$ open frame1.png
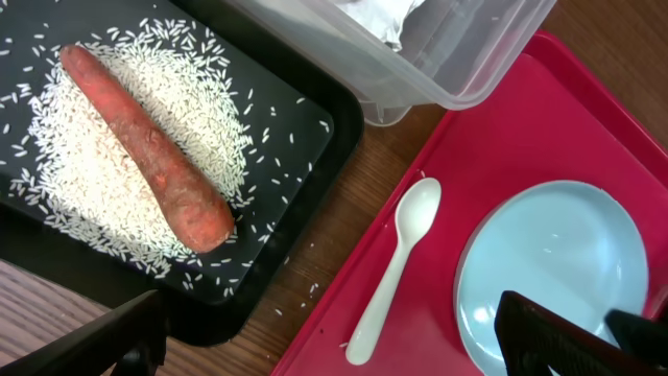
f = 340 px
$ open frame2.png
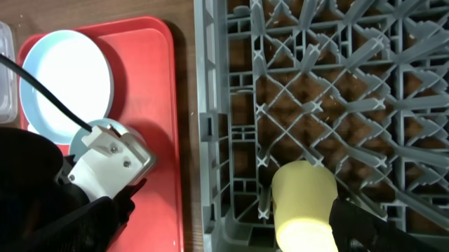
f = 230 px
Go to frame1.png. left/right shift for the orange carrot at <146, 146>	11 centimeters to the left
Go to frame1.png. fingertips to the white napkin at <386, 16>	4 centimeters to the right, 8 centimeters up and 18 centimeters forward
